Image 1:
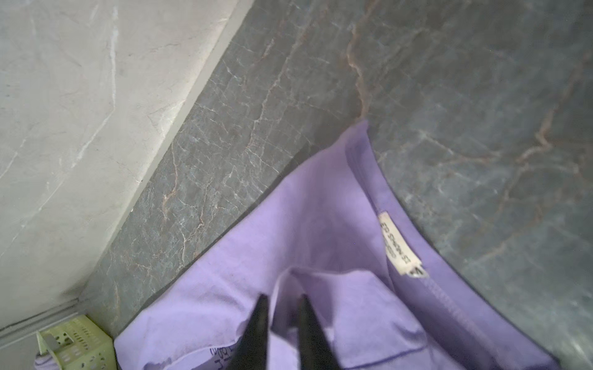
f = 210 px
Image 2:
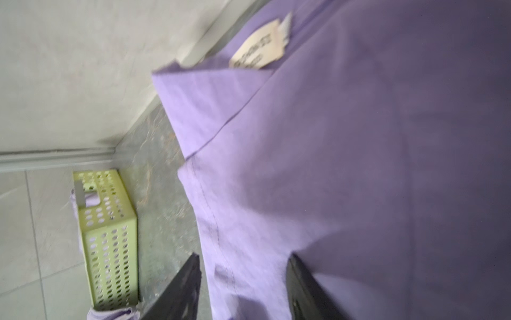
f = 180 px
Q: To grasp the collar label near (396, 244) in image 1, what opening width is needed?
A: About 1.6 cm.
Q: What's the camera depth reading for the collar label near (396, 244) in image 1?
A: Its depth is about 14.8 cm.
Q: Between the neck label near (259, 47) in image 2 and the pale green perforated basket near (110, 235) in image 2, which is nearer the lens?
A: The neck label is nearer the lens.
